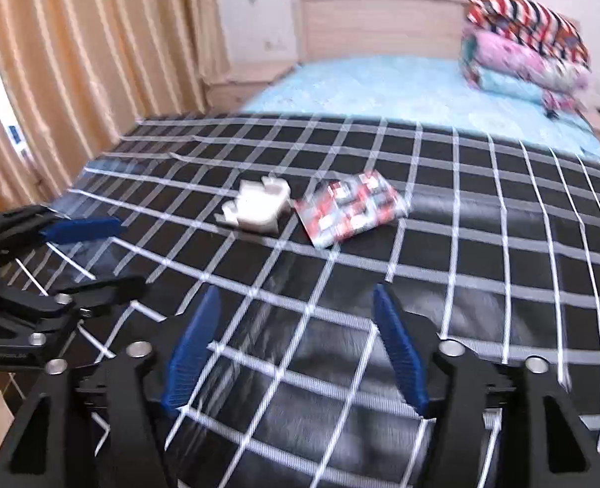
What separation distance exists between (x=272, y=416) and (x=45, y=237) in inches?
7.35

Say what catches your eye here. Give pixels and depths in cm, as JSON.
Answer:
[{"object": "packet", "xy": [352, 209], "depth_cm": 25.7}, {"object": "tray", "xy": [256, 209], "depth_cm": 26.9}]

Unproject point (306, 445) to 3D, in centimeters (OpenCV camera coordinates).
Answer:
(0.4, 11.8, 15.0)

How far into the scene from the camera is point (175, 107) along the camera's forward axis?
1.57 metres

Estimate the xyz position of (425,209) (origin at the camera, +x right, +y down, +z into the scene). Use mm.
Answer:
(114, -30, 260)

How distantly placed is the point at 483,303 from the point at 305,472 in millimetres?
162

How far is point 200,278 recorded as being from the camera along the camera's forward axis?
24.6 cm

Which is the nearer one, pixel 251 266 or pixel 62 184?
pixel 251 266

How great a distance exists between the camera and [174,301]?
0.762ft

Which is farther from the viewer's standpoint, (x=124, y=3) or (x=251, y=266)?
(x=124, y=3)

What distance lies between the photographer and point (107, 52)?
104.3 centimetres

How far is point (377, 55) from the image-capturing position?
5.087ft

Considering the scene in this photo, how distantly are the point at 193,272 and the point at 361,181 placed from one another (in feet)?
0.57

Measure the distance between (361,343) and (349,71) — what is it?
1569 millimetres

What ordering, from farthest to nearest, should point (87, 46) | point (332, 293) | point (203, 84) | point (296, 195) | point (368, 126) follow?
point (203, 84) → point (87, 46) → point (368, 126) → point (296, 195) → point (332, 293)

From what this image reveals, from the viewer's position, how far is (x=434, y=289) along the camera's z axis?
20.5 centimetres

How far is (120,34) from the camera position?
1.07 metres

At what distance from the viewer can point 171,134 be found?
0.45 m
